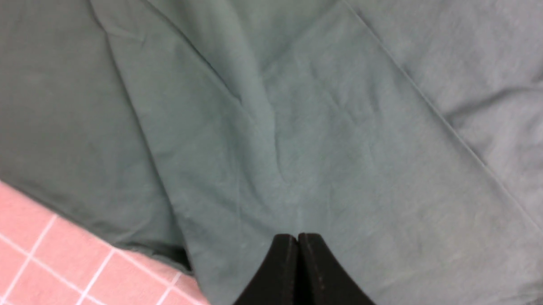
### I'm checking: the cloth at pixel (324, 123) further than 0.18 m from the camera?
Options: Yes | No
Yes

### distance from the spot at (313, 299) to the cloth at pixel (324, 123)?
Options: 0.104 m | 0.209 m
0.209 m

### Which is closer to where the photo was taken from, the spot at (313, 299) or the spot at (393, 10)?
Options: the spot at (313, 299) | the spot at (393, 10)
the spot at (313, 299)

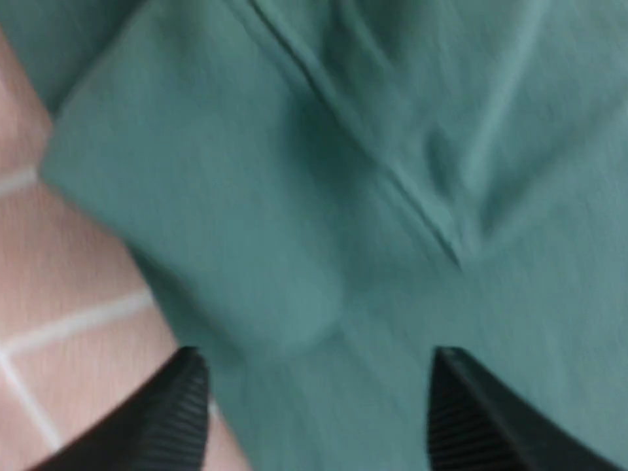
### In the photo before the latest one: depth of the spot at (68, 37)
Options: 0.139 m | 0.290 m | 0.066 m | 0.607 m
0.290 m

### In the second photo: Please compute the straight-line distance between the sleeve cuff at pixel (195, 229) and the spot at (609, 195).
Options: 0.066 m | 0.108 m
0.108 m

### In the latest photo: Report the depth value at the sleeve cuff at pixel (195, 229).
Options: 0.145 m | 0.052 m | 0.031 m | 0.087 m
0.145 m

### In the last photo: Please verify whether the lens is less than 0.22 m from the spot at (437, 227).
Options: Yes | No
Yes

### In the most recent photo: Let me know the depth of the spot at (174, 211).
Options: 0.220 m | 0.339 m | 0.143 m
0.143 m

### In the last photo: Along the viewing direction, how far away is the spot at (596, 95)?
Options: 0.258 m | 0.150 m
0.150 m

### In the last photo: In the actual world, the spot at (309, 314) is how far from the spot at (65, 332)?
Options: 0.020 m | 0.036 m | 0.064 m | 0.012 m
0.064 m

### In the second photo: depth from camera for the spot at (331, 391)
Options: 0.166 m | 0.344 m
0.166 m

